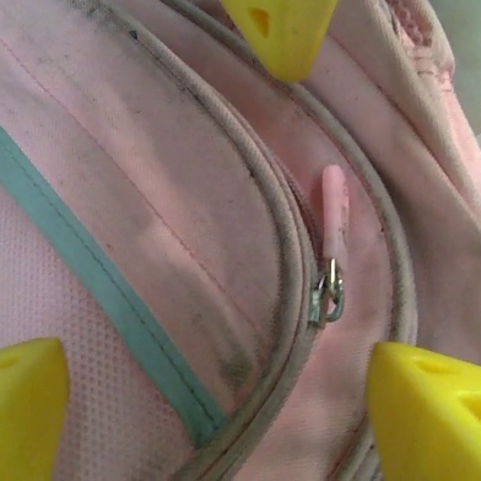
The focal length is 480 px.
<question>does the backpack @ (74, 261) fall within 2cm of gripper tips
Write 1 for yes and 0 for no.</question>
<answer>0</answer>
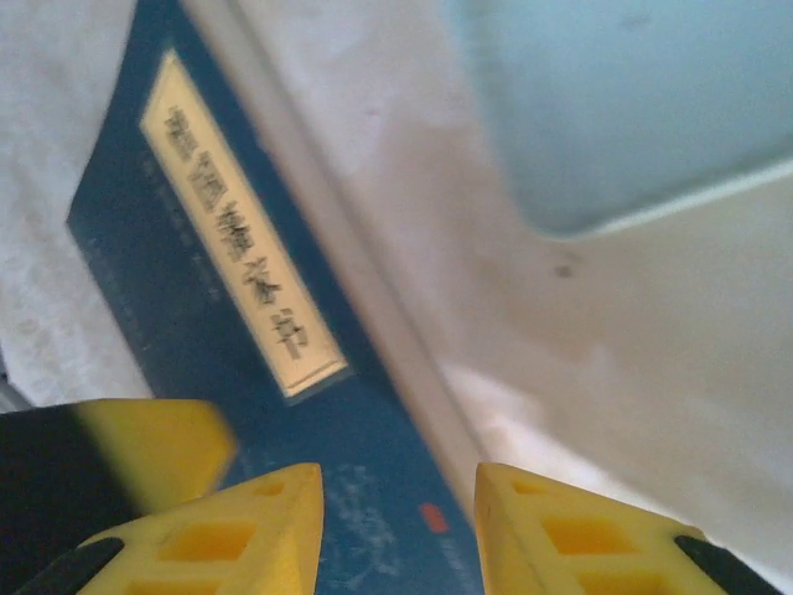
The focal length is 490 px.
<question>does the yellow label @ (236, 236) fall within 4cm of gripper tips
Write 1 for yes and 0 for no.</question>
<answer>0</answer>
